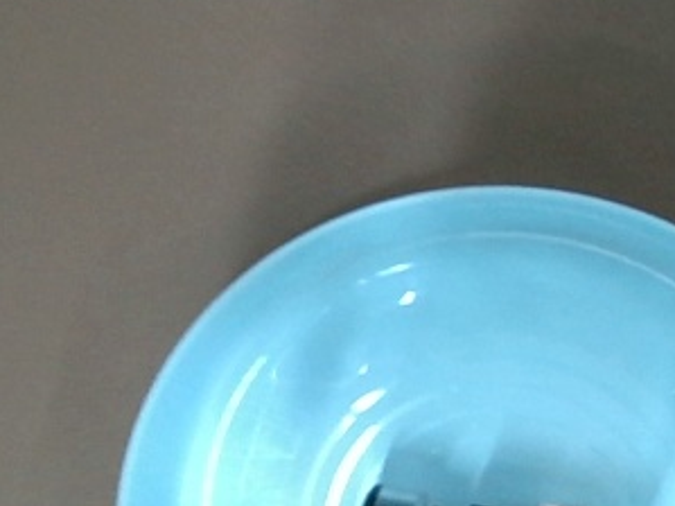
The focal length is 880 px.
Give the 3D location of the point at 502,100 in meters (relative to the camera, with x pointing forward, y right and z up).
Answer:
(0.205, 0.039, 0.035)

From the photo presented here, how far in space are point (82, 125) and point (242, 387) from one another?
0.07m

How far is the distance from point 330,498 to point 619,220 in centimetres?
9.8

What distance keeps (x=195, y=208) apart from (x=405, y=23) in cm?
6.7

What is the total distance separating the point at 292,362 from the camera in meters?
0.21

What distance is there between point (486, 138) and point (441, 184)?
0.01m

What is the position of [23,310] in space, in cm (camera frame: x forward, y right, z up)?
(23.3, -8.0, -1.5)

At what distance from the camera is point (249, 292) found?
20.1cm

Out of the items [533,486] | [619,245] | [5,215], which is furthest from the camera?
[5,215]

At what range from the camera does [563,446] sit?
0.20 metres

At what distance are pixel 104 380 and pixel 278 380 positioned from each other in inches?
1.93

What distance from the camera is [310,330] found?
8.32 inches

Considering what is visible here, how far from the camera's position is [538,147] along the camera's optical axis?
0.20 meters

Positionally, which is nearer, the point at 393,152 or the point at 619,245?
the point at 619,245

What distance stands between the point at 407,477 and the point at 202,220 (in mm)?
81

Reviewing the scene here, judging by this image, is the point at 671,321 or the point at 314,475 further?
the point at 314,475

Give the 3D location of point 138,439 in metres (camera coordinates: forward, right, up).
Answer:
(0.210, -0.047, -0.044)

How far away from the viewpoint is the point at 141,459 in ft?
0.69

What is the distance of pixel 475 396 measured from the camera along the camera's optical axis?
207 mm

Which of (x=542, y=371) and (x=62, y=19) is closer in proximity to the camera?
(x=542, y=371)

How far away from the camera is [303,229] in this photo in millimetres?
217

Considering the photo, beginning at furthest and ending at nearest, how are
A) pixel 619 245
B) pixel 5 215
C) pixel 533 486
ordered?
pixel 5 215, pixel 533 486, pixel 619 245

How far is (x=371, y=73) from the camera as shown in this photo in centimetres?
21.0
